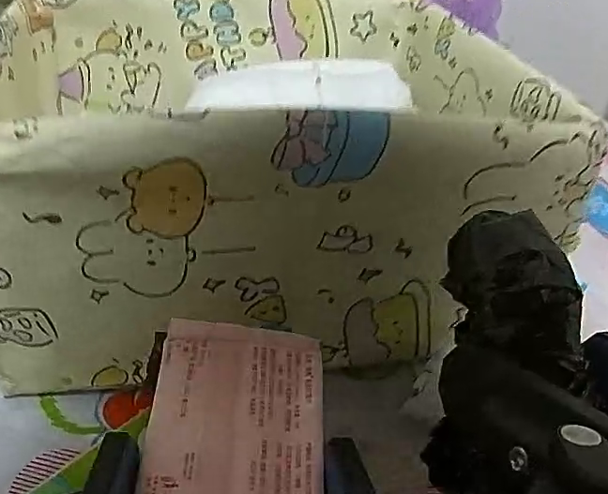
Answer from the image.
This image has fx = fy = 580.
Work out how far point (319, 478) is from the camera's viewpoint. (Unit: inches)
4 inches
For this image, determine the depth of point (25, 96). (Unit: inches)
8 inches
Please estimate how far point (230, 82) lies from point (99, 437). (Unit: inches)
6 inches
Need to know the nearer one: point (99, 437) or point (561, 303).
point (561, 303)
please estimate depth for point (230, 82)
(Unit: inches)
9 inches
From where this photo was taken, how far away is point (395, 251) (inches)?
6 inches
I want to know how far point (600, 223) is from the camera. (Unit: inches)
12 inches
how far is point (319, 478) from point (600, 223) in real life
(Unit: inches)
11 inches
